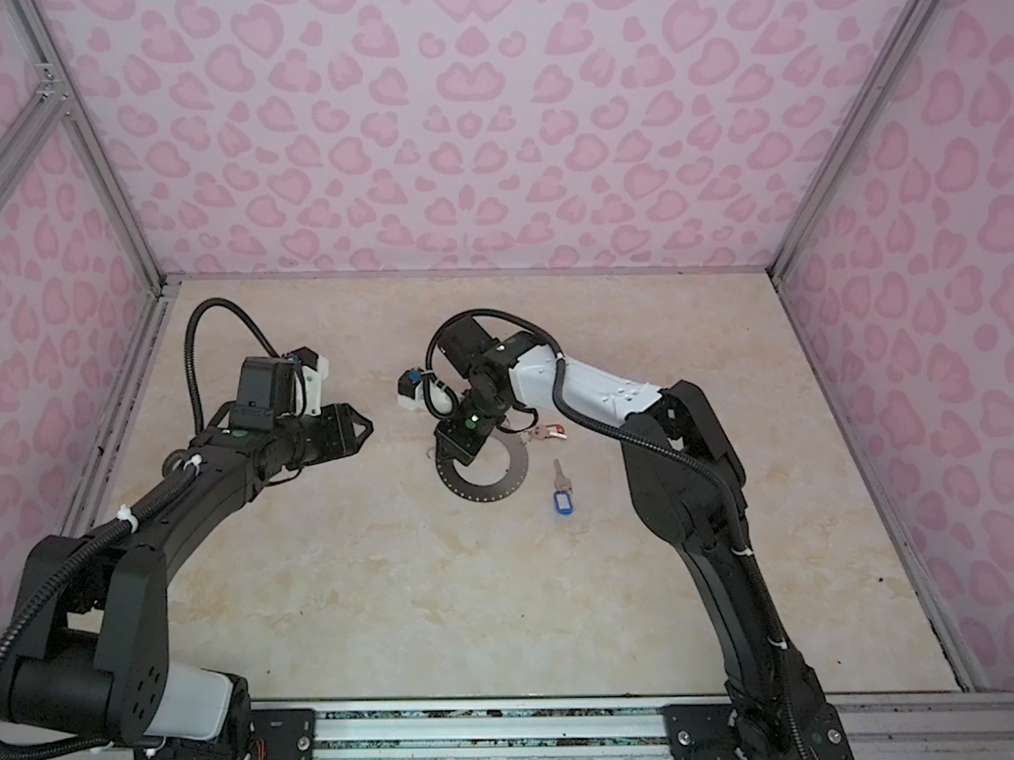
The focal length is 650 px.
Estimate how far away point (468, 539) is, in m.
0.91
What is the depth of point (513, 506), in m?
0.94
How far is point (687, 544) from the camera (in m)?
0.62
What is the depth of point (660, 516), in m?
0.61
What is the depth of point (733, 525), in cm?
61.4
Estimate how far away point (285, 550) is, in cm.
89.9
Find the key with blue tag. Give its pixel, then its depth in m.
(563, 505), 0.926 m
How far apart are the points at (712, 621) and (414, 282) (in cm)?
74.4
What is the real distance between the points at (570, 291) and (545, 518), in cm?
44.5
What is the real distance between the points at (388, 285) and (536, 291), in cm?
27.4
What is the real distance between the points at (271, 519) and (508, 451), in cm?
36.0
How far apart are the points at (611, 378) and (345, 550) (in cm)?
45.6
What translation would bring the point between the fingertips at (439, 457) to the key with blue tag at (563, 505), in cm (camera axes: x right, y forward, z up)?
17.5, -5.1, -5.7
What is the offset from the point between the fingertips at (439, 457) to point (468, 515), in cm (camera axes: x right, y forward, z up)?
4.1, -4.6, -7.3
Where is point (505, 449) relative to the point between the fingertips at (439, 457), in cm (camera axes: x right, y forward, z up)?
10.0, 2.0, 0.8
